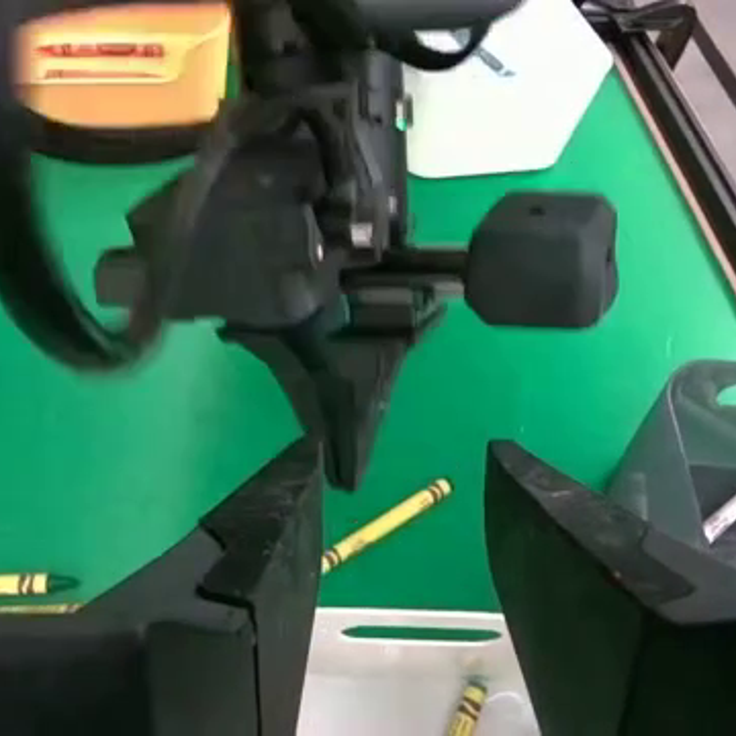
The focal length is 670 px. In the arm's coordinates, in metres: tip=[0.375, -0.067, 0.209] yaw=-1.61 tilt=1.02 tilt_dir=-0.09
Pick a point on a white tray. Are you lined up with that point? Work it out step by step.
White tray: at (383, 687)
Going straight down, the gripper lands at: (340, 713)
Error right in the image ≈ 0.018 m
Error up in the image ≈ 0.010 m
Image right, in the arm's axes = (cos(yaw), sin(yaw)) = (cos(-1.61), sin(-1.61)) = (-0.039, -0.999)
Image up, in the arm's axes = (-sin(yaw), cos(yaw)) = (0.999, -0.039)
Move = error right · image right + error up · image up = 0.018 · (-0.039, -0.999) + 0.010 · (0.999, -0.039) = (0.009, -0.018) m
Goal = tip + move = (0.375, -0.067) + (0.009, -0.018) = (0.384, -0.085) m
Length of the move = √(0.009² + (-0.018)²) = 0.02012 m
Lined up (within 0.02 m)? 0.02012 ≥ 0.02, so no
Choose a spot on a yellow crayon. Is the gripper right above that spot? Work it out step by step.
Yellow crayon: at (33, 583)
Going straight down, the gripper lands at: (340, 713)
Error right in the image ≈ -0.133 m
Error up in the image ≈ 0.047 m
Image right, in the arm's axes = (cos(yaw), sin(yaw)) = (cos(-1.61), sin(-1.61)) = (-0.039, -0.999)
Image up, in the arm's axes = (-sin(yaw), cos(yaw)) = (0.999, -0.039)
Move = error right · image right + error up · image up = -0.133 · (-0.039, -0.999) + 0.047 · (0.999, -0.039) = (0.052, 0.131) m
Goal = tip + move = (0.375, -0.067) + (0.052, 0.131) = (0.427, 0.064) m
Length of the move = √(0.052² + 0.131²) = 0.141 m
Lined up (within 0.02 m)? 0.141 ≥ 0.02, so no
